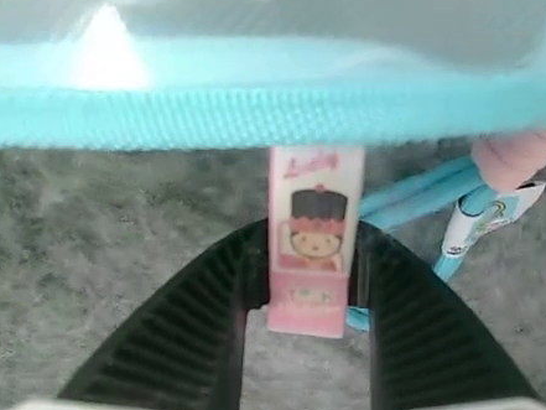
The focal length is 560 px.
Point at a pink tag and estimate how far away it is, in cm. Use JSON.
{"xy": [307, 269], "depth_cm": 11.9}
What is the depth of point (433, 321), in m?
0.099
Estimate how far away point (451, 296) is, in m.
0.105
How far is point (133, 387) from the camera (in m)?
0.080
